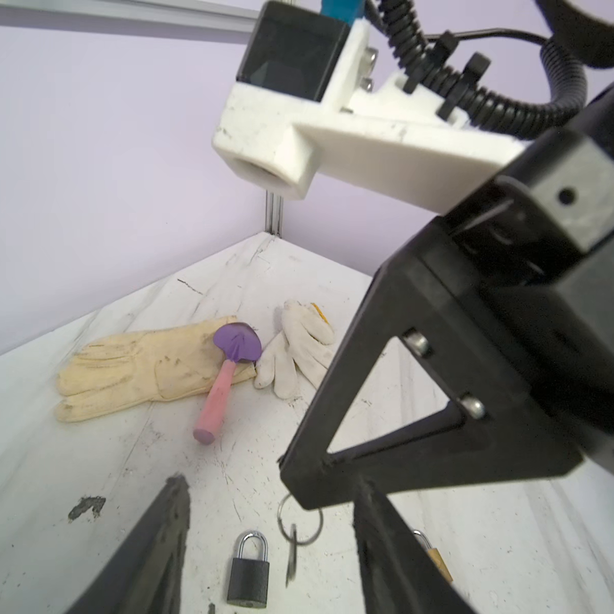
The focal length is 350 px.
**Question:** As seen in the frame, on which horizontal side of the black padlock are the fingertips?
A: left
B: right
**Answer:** B

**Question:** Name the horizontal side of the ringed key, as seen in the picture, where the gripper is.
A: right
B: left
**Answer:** B

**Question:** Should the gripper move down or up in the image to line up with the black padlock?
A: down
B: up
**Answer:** A

